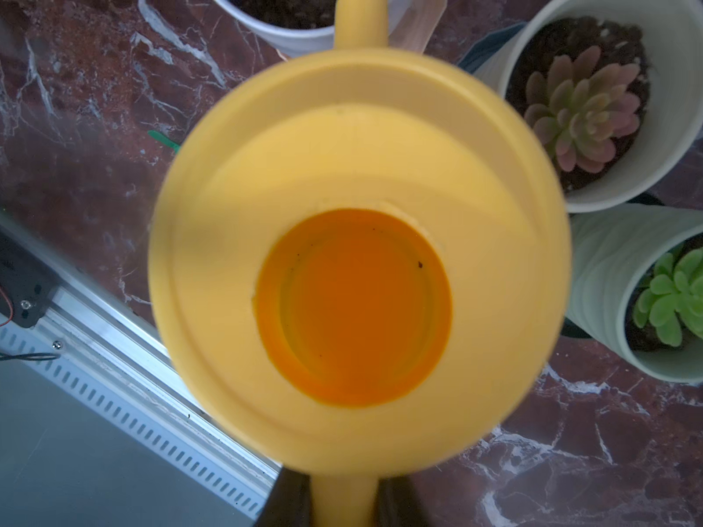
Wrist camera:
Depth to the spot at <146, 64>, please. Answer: 242 millimeters
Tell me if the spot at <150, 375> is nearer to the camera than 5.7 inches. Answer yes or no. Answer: no
